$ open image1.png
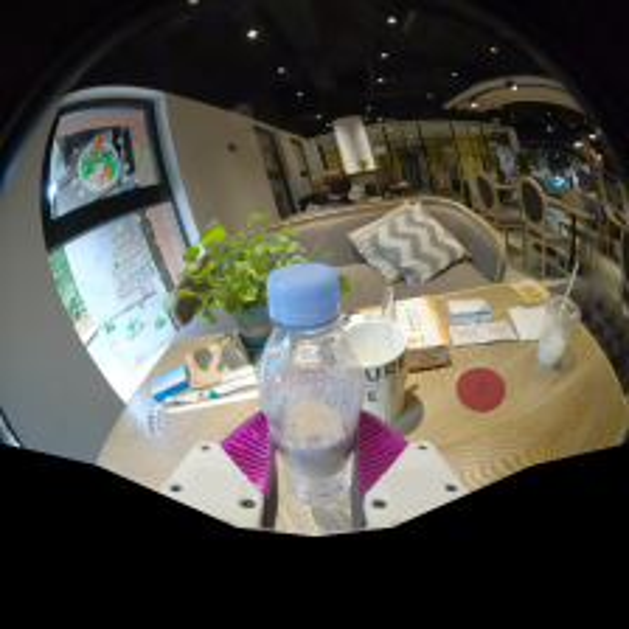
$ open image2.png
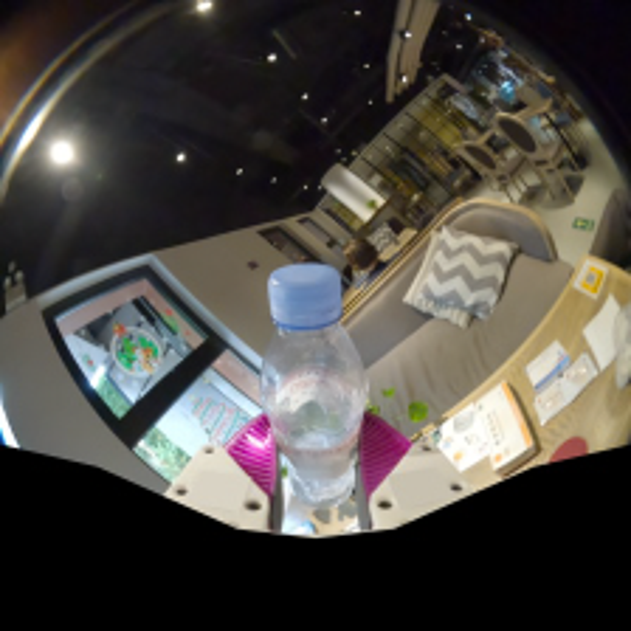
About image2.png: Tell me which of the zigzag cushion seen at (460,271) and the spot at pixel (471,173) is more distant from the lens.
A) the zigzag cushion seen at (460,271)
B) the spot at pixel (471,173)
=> B
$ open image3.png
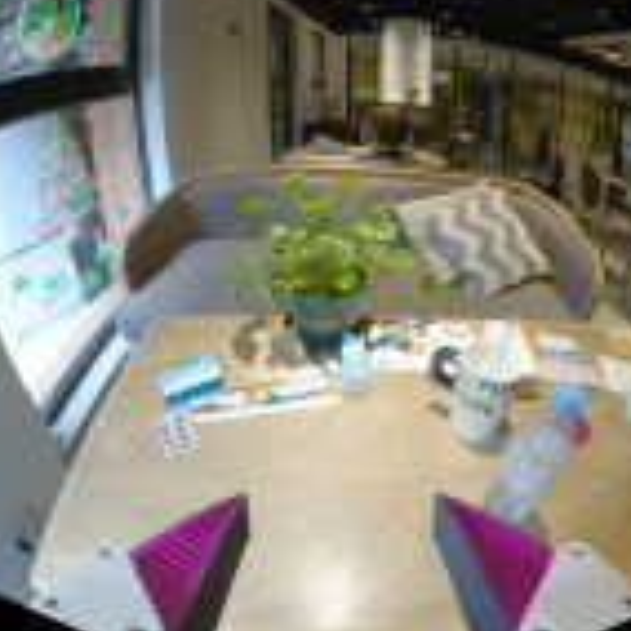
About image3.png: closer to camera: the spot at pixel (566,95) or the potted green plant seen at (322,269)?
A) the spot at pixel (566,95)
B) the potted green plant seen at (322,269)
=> B
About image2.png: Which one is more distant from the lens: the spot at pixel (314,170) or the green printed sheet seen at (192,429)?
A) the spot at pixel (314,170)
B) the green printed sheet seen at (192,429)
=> A
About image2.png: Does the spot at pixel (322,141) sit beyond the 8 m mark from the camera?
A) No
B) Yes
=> A
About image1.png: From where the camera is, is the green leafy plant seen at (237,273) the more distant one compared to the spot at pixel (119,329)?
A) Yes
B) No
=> B
